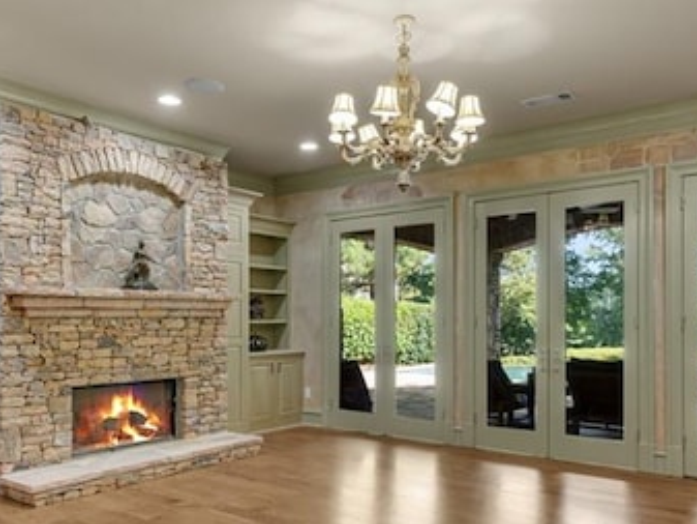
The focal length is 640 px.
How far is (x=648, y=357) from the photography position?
536 centimetres

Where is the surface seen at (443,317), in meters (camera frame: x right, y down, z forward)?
(1.00, 0.60, 6.66)

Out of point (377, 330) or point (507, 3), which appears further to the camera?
point (377, 330)

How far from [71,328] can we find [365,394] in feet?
10.9

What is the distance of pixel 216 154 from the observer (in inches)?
266

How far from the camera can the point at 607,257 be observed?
18.7ft

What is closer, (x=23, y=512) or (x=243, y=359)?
(x=23, y=512)

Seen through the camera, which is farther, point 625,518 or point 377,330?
point 377,330

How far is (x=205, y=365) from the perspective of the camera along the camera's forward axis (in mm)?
6362

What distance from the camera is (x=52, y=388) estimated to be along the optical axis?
16.8 ft

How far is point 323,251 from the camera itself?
770 centimetres

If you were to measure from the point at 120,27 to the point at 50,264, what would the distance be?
83.1 inches

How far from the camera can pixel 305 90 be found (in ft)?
16.9

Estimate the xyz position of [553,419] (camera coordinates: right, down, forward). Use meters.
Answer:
(1.91, 1.47, 5.83)

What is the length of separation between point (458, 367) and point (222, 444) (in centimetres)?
248

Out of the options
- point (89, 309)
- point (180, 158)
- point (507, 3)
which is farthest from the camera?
point (180, 158)

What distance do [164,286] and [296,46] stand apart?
2900mm

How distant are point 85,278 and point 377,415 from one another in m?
3.42

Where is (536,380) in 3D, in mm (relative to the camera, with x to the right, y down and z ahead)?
(1792, 1129, 5968)

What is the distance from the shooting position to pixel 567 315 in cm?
584

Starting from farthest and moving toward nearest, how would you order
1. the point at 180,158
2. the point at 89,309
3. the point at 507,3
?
the point at 180,158 → the point at 89,309 → the point at 507,3

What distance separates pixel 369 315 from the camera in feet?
23.9

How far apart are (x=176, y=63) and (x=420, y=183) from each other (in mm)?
3099
